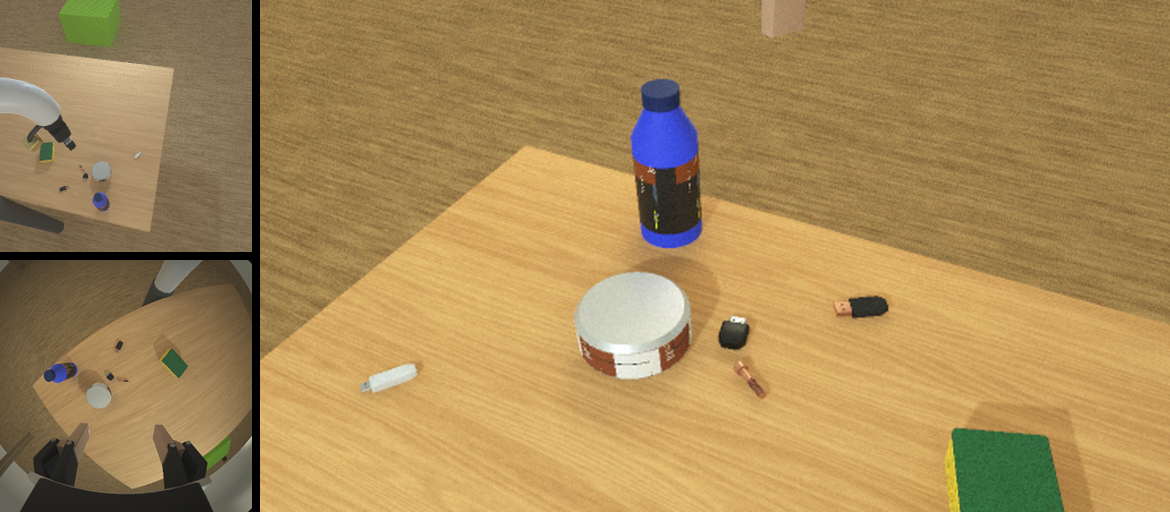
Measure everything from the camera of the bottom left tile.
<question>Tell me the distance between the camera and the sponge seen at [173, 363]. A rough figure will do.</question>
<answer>From the look of it, the sponge seen at [173, 363] is 0.34 metres from the camera.</answer>
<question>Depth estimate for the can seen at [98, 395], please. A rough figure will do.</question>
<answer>Along the camera's viewing axis, the can seen at [98, 395] is 0.35 metres out.</answer>
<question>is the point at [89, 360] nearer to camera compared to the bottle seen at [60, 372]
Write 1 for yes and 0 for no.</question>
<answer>0</answer>
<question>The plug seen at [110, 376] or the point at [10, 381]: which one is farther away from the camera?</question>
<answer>In terms of distance to the camera, between the plug seen at [110, 376] and the point at [10, 381] the larger belongs to the point at [10, 381].</answer>
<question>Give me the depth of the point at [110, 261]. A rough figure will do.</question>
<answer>From the lens, the point at [110, 261] is about 0.86 metres away.</answer>
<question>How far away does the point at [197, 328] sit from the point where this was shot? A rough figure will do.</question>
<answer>In this image, the depth of the point at [197, 328] is roughly 0.34 metres.</answer>
